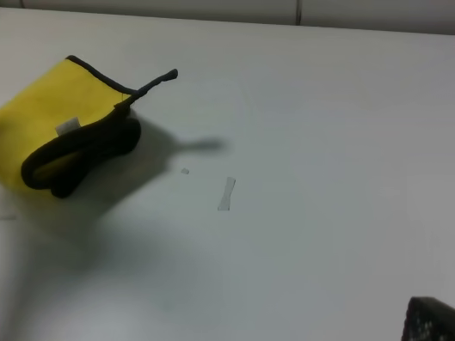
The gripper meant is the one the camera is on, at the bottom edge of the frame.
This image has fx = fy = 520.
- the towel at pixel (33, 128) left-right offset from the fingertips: 12 cm to the left
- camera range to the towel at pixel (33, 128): 45 cm
